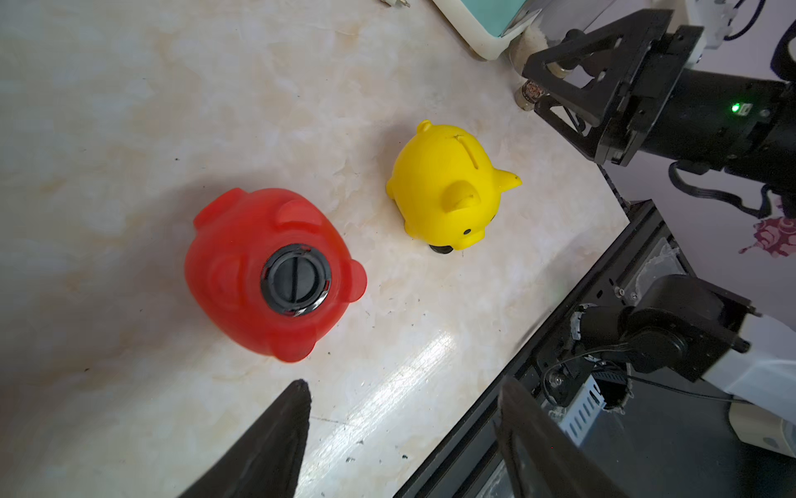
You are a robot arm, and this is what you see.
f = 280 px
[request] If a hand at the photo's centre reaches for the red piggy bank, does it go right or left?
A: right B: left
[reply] B: left
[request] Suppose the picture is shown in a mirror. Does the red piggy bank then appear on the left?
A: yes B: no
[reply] B: no
